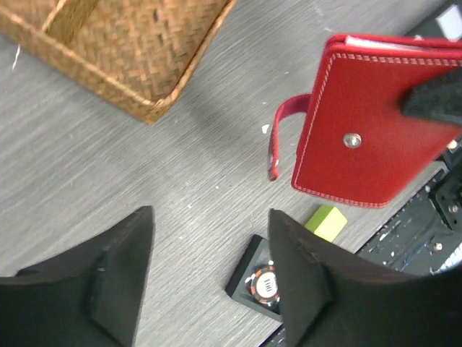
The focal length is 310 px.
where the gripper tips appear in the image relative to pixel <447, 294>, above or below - above
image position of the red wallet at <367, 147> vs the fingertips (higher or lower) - higher
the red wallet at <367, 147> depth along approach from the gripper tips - 3 cm
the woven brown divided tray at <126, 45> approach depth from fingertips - 20 cm
